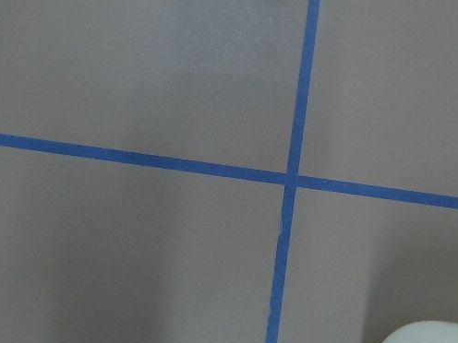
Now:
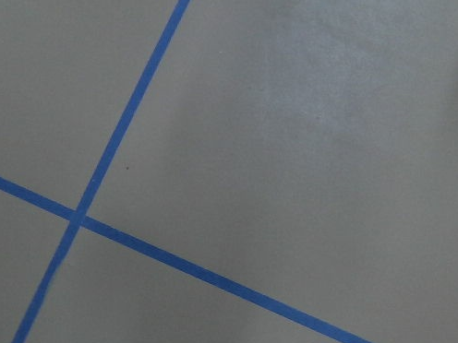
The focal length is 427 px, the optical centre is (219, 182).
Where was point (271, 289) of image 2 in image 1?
[24, 130]
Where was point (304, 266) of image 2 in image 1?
[52, 99]
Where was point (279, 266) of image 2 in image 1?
[27, 105]
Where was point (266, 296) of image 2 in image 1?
[20, 137]
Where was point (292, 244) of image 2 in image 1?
[35, 81]
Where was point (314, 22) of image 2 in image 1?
out of view
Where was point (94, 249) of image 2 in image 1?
out of view
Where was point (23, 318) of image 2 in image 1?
out of view
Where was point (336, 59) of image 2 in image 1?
out of view
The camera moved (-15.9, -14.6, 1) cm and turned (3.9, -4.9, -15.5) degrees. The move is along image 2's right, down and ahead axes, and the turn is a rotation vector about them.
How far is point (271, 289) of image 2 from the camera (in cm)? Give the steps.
Same point in image 1: (24, 130)
Lens distortion: small
With the camera's turn undone = (24, 130) rotated by (-3.9, 4.9, 15.5) degrees = (84, 117)
Disparity in x = 84 - 271 = -187 px
Pixels from centre = 84 - 219 = -135 px
Depth = (focal length · move right - pixels from centre · move ahead) / disparity = (427 · (-15.9) - (-135) · 1) / (-187) = (-6789.3 - (-135)) / (-187) = -6654.3 / (-187) = 35.6 cm
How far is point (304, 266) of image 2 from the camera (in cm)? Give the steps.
Same point in image 1: (52, 99)
Lens distortion: small
With the camera's turn undone = (52, 99) rotated by (-3.9, 4.9, 15.5) degrees = (117, 95)
Disparity in x = 117 - 304 = -187 px
Pixels from centre = 117 - 219 = -102 px
Depth = (focal length · move right - pixels from centre · move ahead) / disparity = (427 · (-15.9) - (-102) · 1) / (-187) = (-6789.3 - (-102)) / (-187) = -6687.3 / (-187) = 35.8 cm
